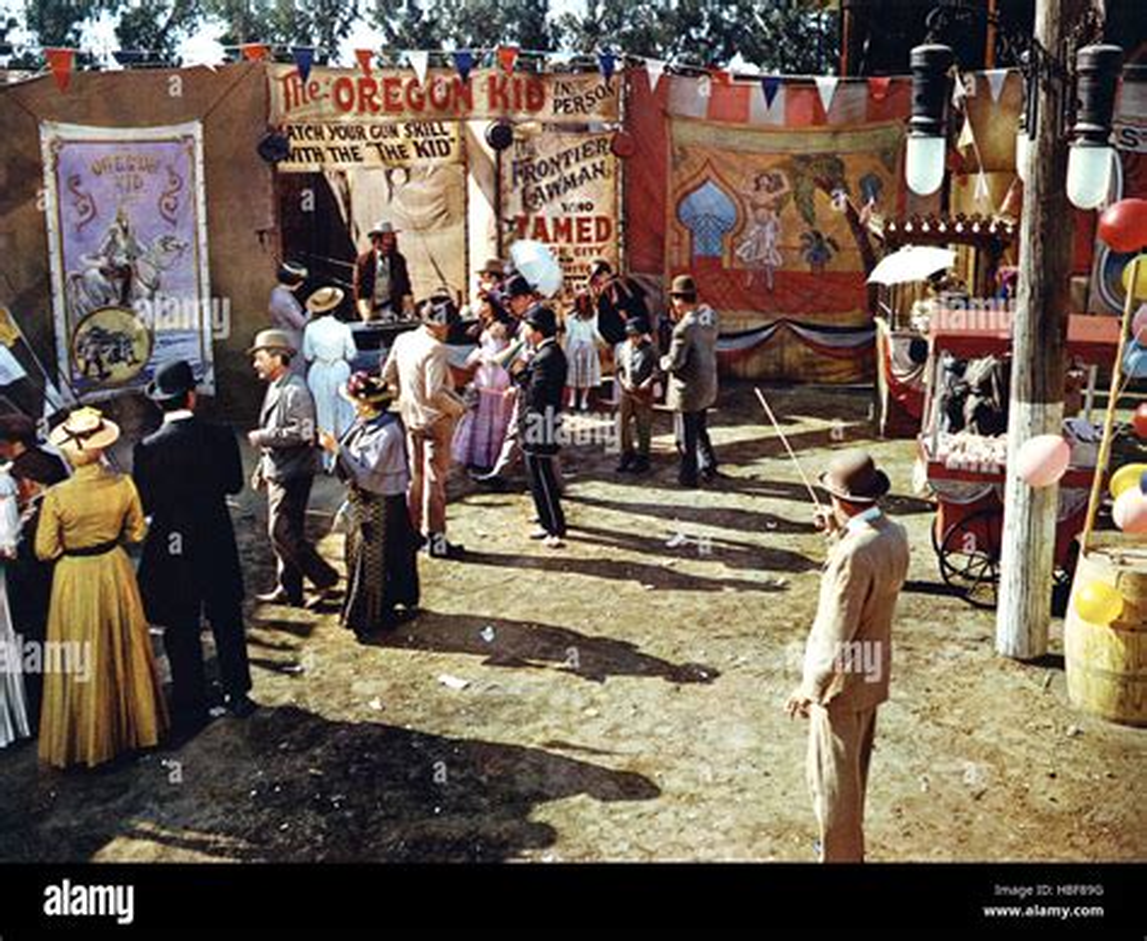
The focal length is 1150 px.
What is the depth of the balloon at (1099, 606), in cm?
684.4
